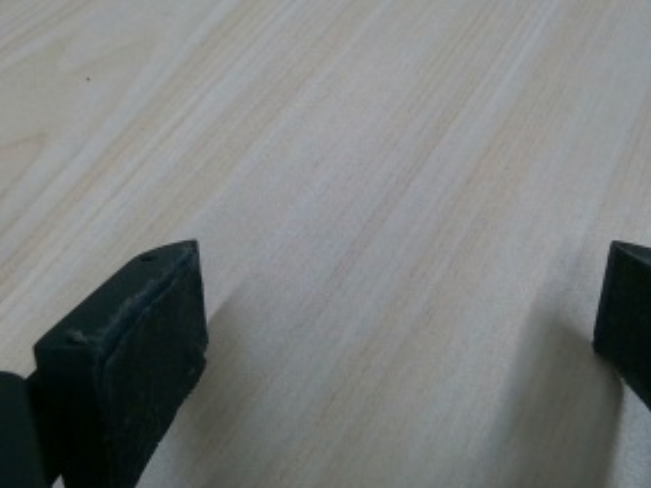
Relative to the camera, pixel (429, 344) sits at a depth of 10 cm.
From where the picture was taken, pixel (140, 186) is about 12 cm away.
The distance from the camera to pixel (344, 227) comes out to 12 cm.
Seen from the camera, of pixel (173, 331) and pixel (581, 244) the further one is pixel (581, 244).
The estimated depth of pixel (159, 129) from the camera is 13 cm.
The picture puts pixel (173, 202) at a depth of 12 cm.
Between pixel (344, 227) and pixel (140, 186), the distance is 5 cm.
